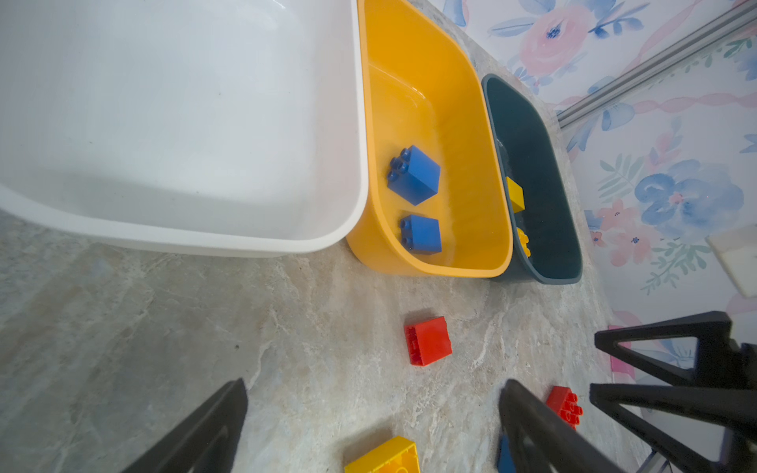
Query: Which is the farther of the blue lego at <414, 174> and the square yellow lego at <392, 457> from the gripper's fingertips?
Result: the blue lego
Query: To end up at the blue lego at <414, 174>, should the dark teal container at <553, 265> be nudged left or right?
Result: left
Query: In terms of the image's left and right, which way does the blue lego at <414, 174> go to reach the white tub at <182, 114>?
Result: left
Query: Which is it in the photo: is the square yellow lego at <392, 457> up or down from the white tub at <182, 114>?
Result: down
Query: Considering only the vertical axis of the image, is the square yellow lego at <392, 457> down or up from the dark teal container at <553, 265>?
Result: down
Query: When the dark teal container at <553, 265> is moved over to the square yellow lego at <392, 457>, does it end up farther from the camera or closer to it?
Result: closer
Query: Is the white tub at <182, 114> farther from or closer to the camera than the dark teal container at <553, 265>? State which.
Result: closer
